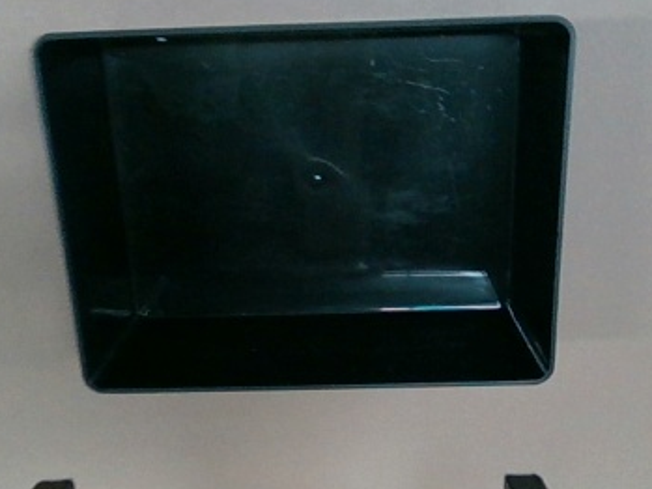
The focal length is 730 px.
Give the pixel coordinates of the box. Don't guess: give "absent" if it isn't shown. (537,202)
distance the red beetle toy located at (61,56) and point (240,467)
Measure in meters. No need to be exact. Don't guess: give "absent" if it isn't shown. absent
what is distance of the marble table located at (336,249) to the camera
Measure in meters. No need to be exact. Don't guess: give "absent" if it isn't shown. absent
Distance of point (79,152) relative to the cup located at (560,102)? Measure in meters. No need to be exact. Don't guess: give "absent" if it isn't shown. absent
